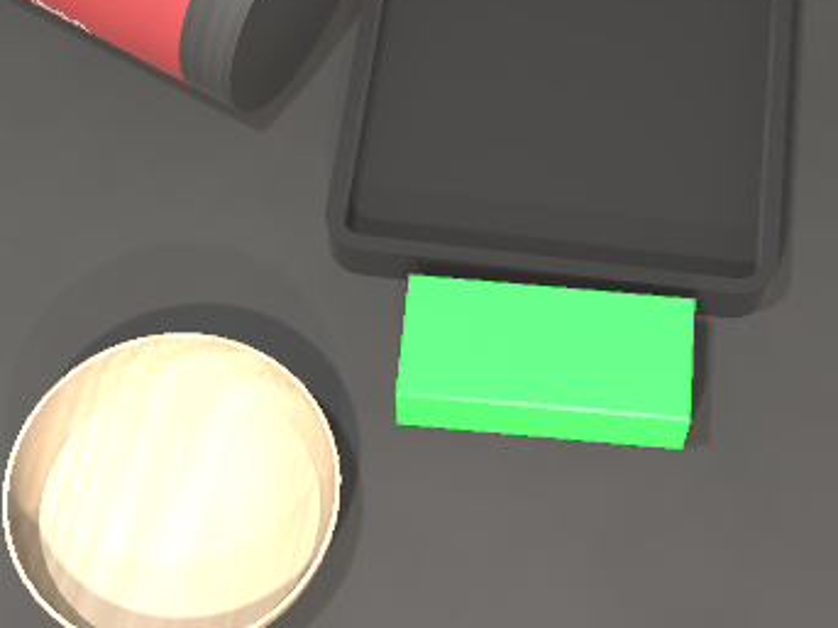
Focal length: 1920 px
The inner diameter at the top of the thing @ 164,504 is 75 millimetres.
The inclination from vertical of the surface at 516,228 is 90 deg.
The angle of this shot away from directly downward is 24 deg.
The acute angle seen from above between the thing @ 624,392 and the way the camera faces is 83 deg.
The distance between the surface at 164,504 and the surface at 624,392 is 111 millimetres.
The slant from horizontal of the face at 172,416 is 0 deg.
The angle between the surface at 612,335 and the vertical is 90 deg.
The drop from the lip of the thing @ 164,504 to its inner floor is 16 millimetres.
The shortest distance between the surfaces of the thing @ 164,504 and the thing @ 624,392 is 17 millimetres.
